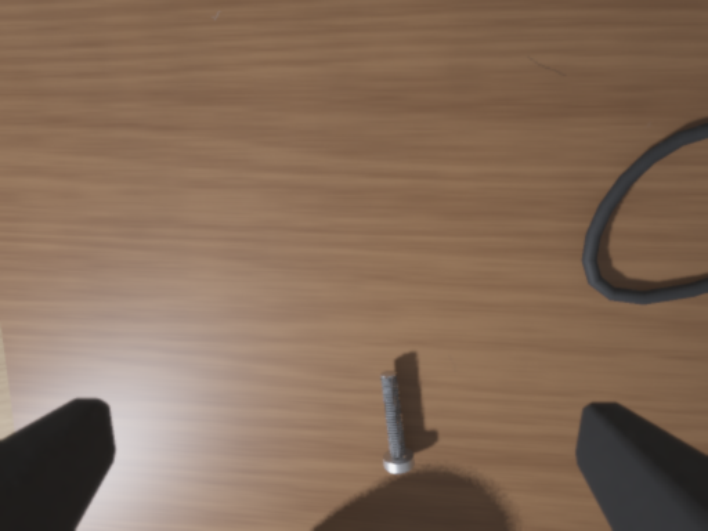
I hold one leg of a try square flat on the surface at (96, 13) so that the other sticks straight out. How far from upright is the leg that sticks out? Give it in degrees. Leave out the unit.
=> 0
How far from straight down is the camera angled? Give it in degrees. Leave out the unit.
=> 13
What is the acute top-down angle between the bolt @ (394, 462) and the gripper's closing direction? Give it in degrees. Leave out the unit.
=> 82
